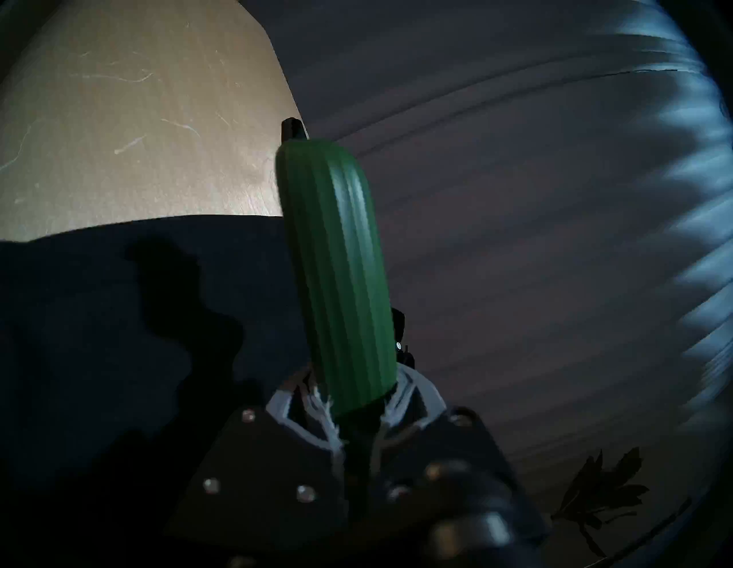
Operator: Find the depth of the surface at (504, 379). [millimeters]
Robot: 1093
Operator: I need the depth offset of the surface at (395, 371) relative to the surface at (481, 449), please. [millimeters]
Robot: 32
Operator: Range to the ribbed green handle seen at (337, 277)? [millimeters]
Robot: 82
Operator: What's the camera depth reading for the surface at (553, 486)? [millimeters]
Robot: 1204
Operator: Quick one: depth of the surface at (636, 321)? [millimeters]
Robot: 953
